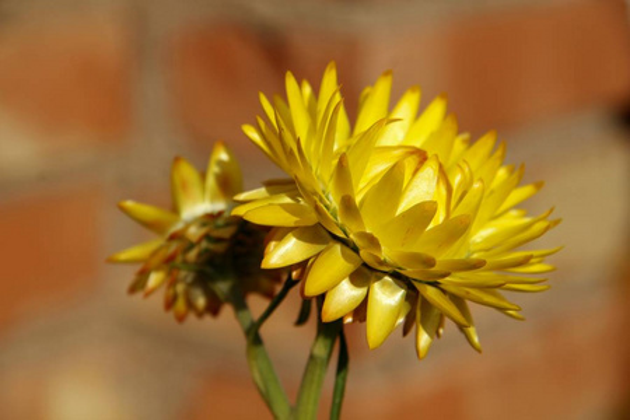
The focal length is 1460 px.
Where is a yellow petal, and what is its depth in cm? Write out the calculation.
Position in the image: (482, 297)
Edge pixels: (441, 286), (520, 307)
Span in the image = sqrt((520 - 441)^2 + (307 - 286)^2) = 82 px
Physical span: about 1.5 cm
Distance from the camera = focal length * physical span / span in the image = 1460 * 1.5 / 82 = 26.7 cm
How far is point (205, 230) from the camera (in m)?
0.30
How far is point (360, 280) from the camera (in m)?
0.27
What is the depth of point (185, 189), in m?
0.31
